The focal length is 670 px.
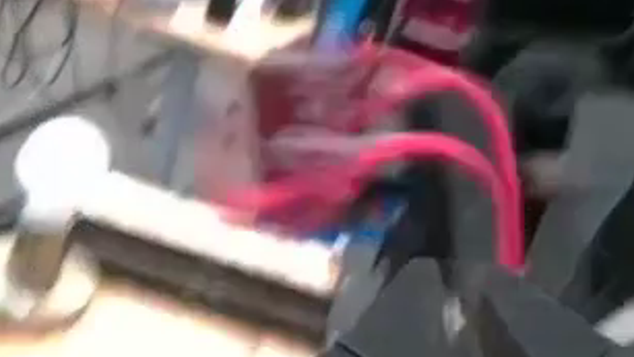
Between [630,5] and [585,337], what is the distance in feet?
0.459

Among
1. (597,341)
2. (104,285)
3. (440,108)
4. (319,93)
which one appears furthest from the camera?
(104,285)

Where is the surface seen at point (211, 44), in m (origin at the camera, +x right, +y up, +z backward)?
(-0.260, 0.339, -1.733)

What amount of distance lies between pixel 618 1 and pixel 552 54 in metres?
0.023

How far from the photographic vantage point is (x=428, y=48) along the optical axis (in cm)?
400.6

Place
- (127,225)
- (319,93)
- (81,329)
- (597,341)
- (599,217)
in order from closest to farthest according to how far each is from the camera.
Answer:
(597,341) < (599,217) < (319,93) < (81,329) < (127,225)

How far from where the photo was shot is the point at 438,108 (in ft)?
0.568

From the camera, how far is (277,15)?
2194 millimetres

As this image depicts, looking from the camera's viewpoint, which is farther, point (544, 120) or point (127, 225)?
point (127, 225)

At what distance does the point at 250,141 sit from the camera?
0.218 meters

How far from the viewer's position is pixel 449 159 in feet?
0.549

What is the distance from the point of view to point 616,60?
0.186 m

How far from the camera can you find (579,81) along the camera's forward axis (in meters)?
0.184

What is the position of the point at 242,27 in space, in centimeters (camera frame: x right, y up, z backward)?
(-20.4, 42.8, -193.7)

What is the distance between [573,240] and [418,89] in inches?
2.33

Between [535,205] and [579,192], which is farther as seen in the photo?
[535,205]

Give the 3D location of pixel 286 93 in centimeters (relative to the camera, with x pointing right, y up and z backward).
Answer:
(-0.9, 2.6, -21.0)

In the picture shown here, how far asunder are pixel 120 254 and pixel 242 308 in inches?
4.91

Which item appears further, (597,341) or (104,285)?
(104,285)

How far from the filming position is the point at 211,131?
121.14 inches

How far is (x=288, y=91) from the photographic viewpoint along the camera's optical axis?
0.688 feet

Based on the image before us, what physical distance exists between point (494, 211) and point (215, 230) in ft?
1.959
